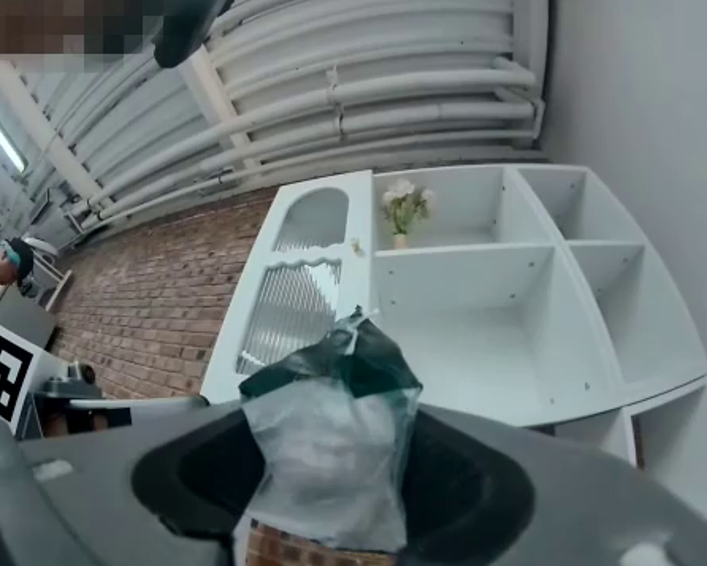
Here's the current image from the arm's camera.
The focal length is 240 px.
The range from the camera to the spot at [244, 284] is 524 mm.
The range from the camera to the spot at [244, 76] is 1256 mm.
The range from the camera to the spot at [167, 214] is 1788 mm.
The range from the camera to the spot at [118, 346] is 980 mm.
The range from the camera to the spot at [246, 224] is 1350 mm.
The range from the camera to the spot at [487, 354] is 585 mm.
